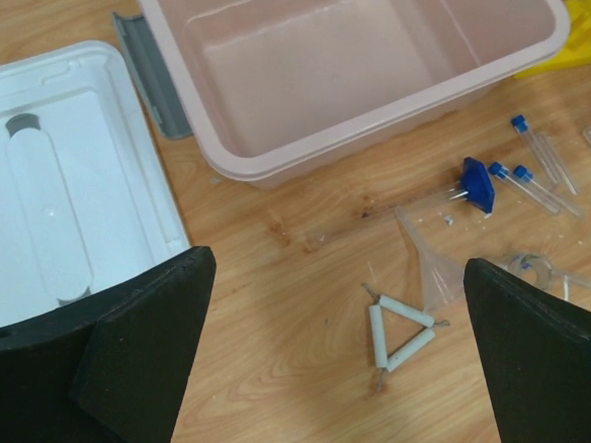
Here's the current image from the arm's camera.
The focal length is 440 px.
Should a person facing the camera turn right to look at the white lid at <39, 215>?
(A) no
(B) yes
Answer:
(B) yes
Which direction of camera yaw, right or left, would take the white lid at <39, 215> farther from the middle of the image?
(A) left
(B) right
Answer:
(B) right
